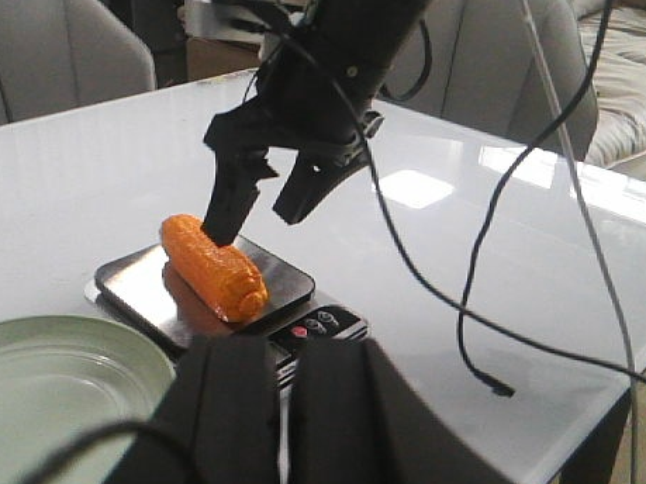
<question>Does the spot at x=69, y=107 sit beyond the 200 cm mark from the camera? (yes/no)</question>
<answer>no</answer>
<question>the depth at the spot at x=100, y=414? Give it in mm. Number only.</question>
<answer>460</answer>
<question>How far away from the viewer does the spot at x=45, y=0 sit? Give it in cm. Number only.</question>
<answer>119</answer>
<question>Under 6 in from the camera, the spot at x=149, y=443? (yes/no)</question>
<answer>yes</answer>
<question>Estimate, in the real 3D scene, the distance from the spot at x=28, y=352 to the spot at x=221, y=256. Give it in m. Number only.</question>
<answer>0.16</answer>
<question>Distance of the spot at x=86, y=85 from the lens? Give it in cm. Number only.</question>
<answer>123</answer>
